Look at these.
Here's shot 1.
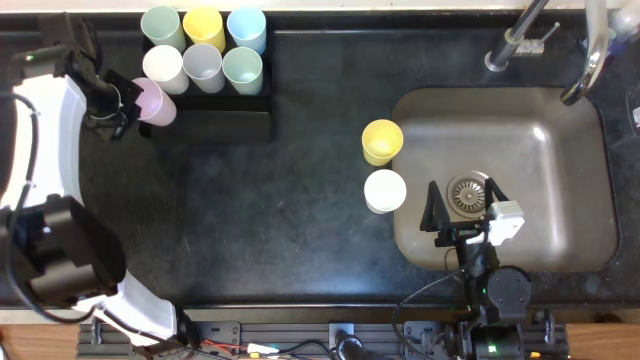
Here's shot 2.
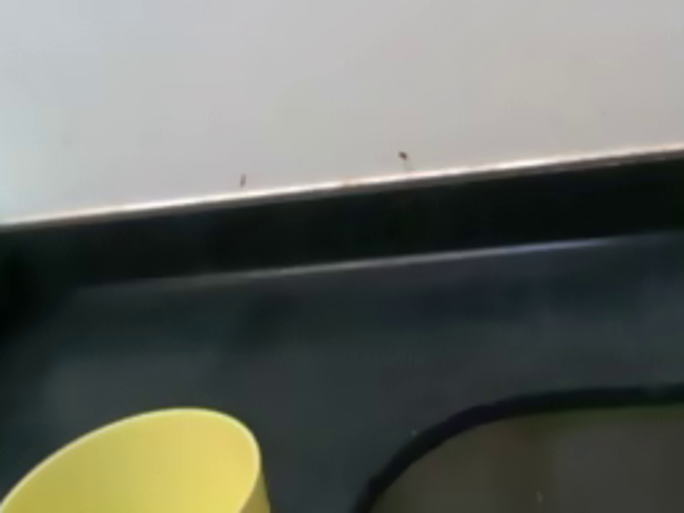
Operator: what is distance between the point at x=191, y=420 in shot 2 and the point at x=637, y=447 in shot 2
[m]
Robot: approx 0.202 m
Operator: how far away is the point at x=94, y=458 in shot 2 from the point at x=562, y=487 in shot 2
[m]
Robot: roughly 0.209 m
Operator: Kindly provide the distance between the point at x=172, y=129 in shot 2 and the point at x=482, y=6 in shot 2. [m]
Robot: It comes to 0.196 m.
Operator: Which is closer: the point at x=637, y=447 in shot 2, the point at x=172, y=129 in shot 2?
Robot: The point at x=637, y=447 in shot 2 is nearer the lens.
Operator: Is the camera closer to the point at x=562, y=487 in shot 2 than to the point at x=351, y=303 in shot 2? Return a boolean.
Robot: True
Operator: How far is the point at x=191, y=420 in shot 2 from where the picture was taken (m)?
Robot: The point at x=191, y=420 in shot 2 sits about 0.276 m away.
